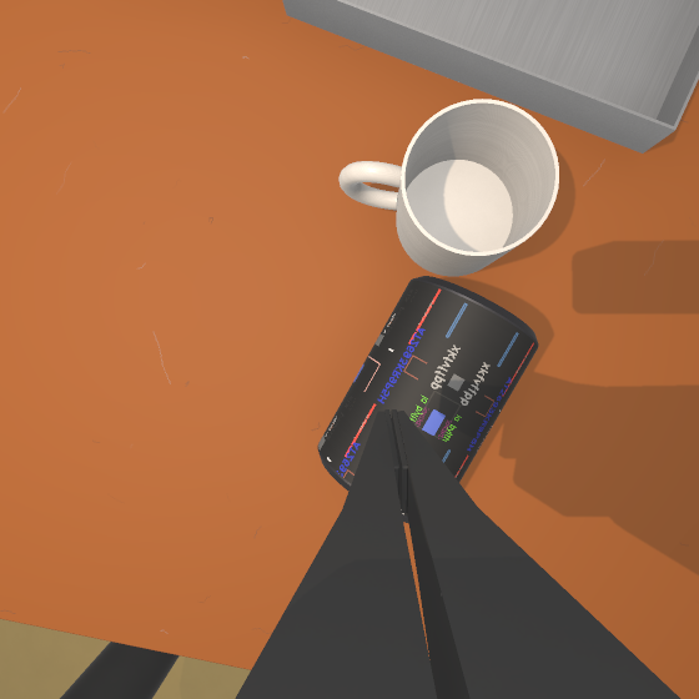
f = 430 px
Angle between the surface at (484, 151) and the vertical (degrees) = 1
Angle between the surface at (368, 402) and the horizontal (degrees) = 44
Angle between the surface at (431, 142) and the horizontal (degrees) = 90
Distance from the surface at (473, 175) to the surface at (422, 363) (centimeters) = 13
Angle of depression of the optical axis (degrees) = 86
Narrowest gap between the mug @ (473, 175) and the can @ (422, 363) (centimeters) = 1
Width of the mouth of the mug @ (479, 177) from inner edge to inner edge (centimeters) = 7
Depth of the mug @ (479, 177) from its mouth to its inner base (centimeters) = 6
